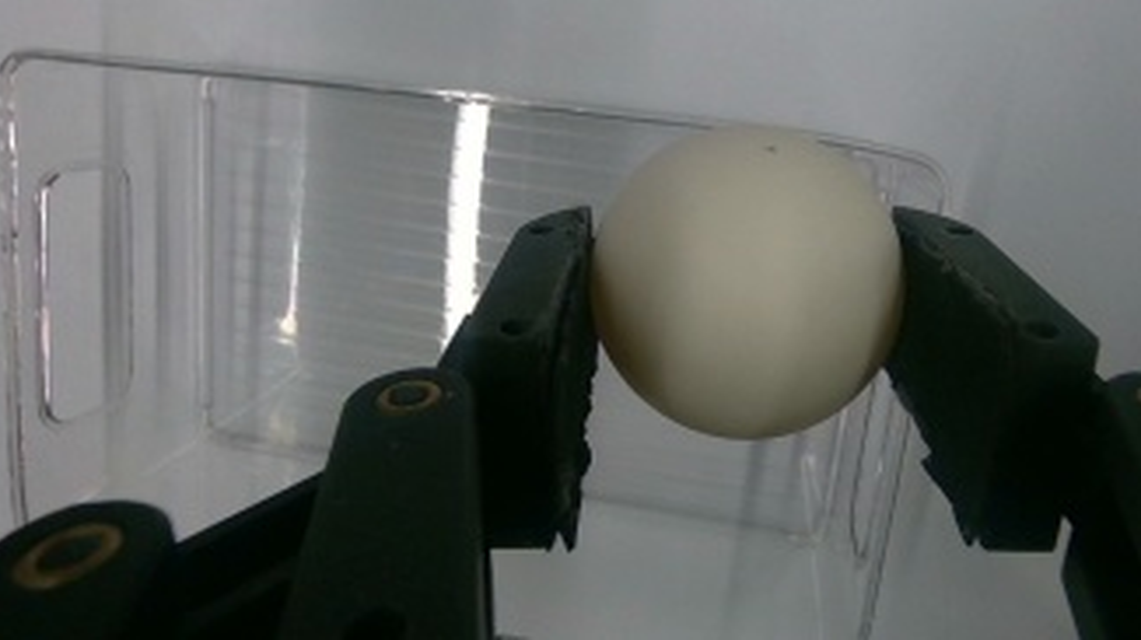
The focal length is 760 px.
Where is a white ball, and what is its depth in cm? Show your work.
Location: (743, 246)
Opposite edges: (593, 281), (901, 281)
Size in the image = 901 - 593 = 308 px
True size ≈ 3.3 cm
Distance from the camera = focal length · true size / size in the image = 760 · 3.3 / 308 = 8.1 cm
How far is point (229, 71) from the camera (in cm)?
28.4
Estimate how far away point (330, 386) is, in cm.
30.6
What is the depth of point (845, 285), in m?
0.077
